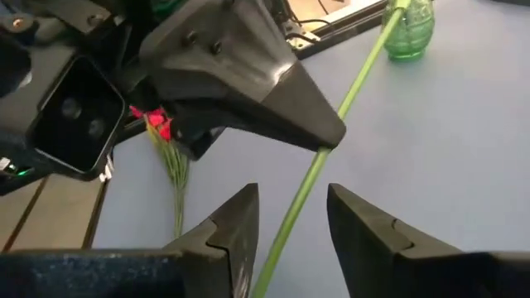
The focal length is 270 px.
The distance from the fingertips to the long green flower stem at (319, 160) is 2cm.
